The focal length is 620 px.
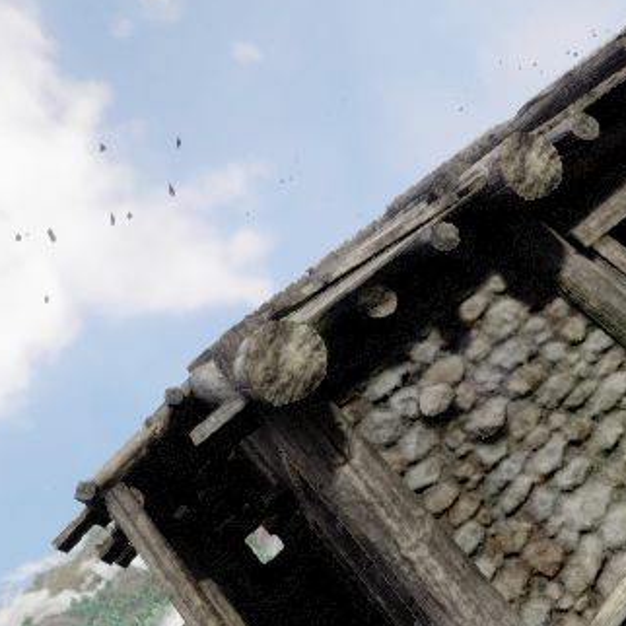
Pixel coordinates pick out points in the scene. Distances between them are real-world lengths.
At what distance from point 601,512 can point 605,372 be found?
45.1 inches

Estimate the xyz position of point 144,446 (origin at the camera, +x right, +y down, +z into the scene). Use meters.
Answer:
(-2.57, 2.12, 9.99)

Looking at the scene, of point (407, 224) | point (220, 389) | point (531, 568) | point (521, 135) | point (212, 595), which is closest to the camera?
point (531, 568)

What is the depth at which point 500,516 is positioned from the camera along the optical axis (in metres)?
4.21

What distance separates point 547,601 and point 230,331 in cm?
306

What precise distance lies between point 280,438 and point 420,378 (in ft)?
3.91

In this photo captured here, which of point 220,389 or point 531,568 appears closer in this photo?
point 531,568

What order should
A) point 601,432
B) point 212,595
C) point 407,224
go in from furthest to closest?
1. point 212,595
2. point 407,224
3. point 601,432

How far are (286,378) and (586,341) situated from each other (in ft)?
8.31

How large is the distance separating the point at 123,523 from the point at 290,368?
654cm

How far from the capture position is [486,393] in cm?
476

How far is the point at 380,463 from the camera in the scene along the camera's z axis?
4428mm

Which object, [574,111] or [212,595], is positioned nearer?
[574,111]

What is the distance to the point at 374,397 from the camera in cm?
481

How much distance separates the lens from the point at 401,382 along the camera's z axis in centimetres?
487

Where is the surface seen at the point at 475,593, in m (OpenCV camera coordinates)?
(1.07, 1.83, 3.85)

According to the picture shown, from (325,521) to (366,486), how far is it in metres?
2.54

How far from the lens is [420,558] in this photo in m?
3.99

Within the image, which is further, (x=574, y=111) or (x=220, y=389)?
(x=220, y=389)

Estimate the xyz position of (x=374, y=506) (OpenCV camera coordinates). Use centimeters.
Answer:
(44, 135, 421)

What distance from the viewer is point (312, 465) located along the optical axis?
4488 mm

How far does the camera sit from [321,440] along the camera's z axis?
4491 mm

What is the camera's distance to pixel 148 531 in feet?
30.6
